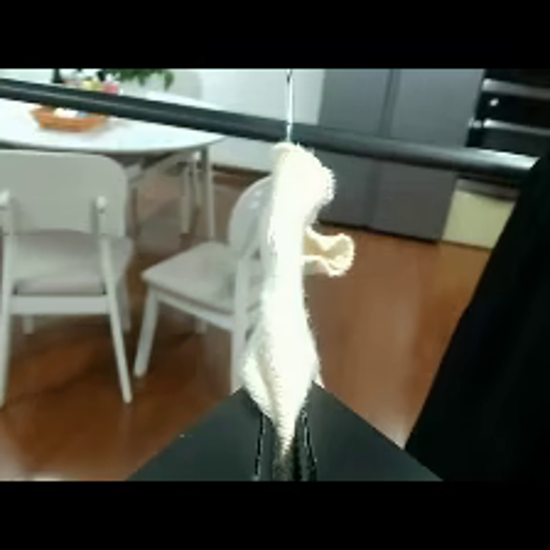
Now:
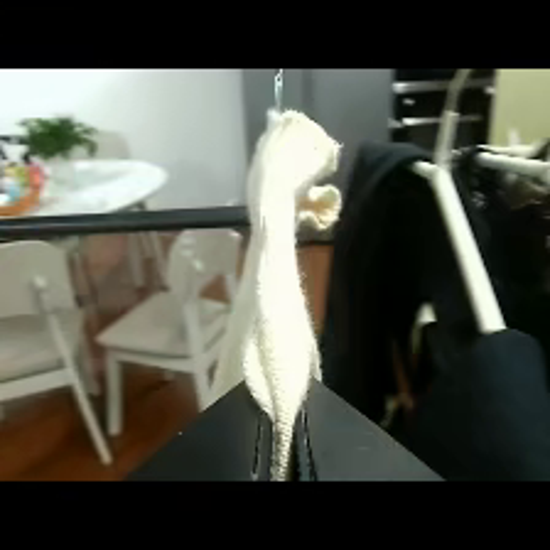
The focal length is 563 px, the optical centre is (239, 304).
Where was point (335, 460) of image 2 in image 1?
on the gripper
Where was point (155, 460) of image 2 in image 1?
on the gripper
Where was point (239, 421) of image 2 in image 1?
on the gripper
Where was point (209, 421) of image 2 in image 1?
on the gripper
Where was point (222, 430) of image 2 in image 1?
on the gripper
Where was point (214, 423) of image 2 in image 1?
on the gripper
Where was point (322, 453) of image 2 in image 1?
on the gripper
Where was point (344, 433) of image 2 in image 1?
on the gripper
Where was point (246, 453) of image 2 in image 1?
on the gripper
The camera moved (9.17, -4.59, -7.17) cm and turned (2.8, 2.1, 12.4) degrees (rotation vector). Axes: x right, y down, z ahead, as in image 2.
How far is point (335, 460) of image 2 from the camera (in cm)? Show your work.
In image 1: it moves with the camera, so can't triangulate
Estimated depth: about 11.3 cm
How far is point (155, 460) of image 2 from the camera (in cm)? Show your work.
In image 1: it moves with the camera, so can't triangulate
Estimated depth: about 10.8 cm
